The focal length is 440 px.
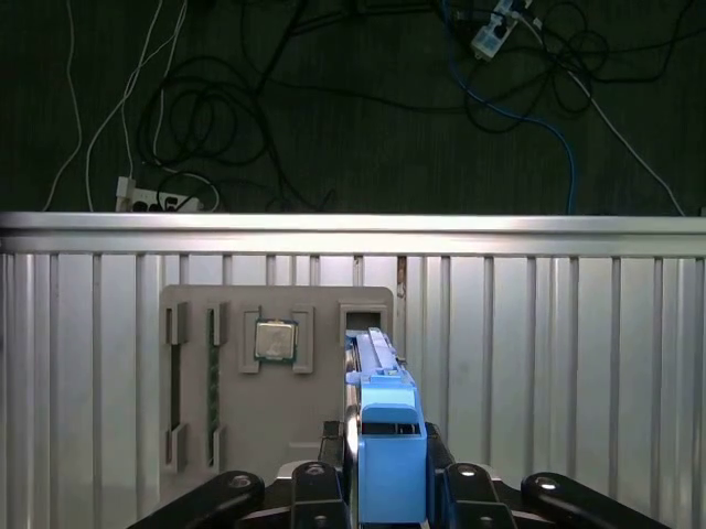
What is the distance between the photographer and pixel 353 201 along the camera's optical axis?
1.237m

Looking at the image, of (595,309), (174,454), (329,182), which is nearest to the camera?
(174,454)

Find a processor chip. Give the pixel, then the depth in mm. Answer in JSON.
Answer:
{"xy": [274, 341], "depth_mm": 379}

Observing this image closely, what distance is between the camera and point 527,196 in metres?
1.249

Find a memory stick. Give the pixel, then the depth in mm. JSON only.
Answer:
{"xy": [212, 386], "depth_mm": 375}

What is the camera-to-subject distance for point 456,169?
1.243m

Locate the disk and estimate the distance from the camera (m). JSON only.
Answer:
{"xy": [388, 435], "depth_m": 0.130}

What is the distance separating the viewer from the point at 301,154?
123.4cm

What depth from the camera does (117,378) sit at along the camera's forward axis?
0.398 metres

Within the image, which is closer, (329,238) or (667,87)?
(329,238)

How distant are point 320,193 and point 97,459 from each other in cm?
93.5

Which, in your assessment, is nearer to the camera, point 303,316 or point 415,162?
point 303,316

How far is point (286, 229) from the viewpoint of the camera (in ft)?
1.308

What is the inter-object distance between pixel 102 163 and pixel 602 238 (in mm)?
1292

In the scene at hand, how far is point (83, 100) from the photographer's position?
123.7 centimetres

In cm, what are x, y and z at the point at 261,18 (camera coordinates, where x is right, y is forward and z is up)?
(-25.9, 123.1, 71.9)

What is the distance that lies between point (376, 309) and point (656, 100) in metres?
1.340

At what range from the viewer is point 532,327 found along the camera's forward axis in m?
0.403

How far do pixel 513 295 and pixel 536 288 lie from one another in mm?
23

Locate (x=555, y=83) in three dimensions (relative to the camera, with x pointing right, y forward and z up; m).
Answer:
(0.581, 1.243, 0.539)
